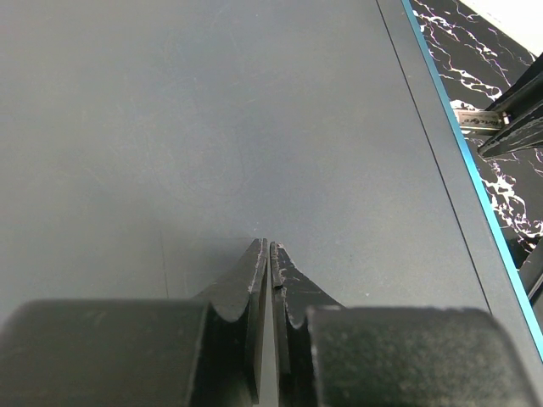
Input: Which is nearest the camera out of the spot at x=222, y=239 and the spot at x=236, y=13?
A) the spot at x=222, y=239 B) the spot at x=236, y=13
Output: A) the spot at x=222, y=239
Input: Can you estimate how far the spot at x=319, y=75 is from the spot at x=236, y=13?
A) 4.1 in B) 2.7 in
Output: B) 2.7 in
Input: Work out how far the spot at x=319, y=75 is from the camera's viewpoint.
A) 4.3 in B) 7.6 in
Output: B) 7.6 in
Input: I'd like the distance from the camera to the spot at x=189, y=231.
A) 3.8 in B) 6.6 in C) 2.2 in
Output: B) 6.6 in
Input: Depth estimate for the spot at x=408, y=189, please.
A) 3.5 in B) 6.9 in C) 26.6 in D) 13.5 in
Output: B) 6.9 in
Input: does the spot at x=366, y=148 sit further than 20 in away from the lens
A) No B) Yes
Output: A) No
